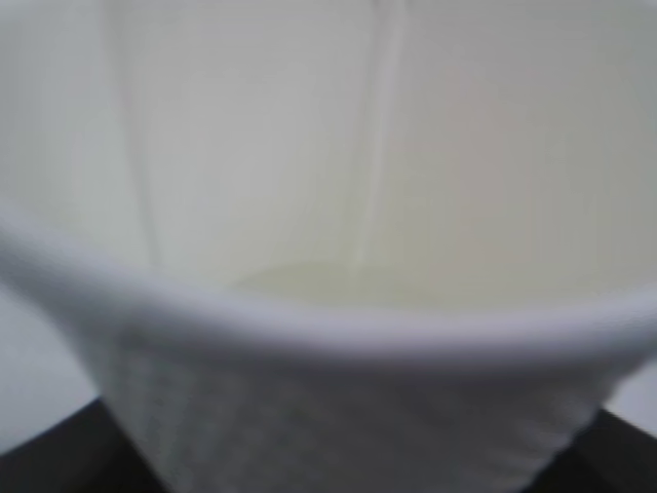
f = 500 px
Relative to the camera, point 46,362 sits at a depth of 0.214 metres.
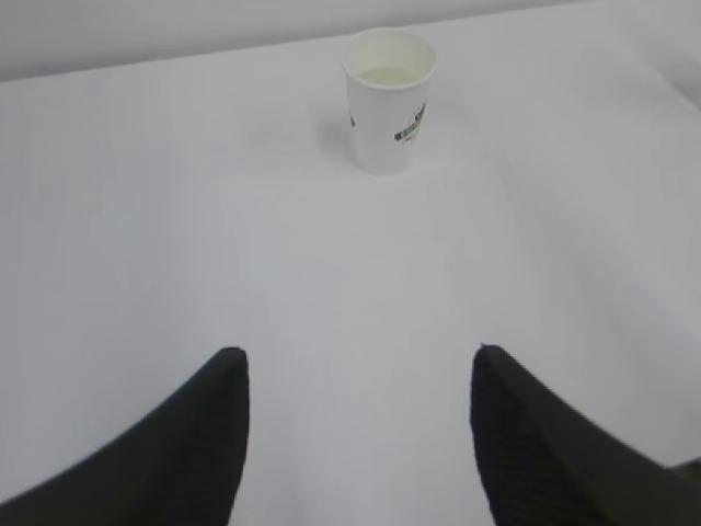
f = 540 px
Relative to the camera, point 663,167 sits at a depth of 0.533 metres.
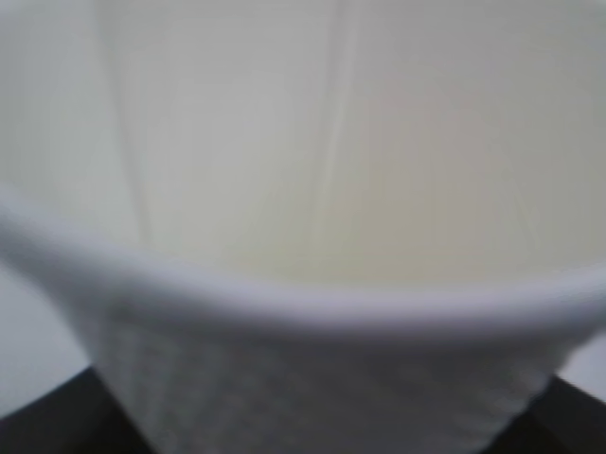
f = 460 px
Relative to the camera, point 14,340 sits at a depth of 0.217 metres.
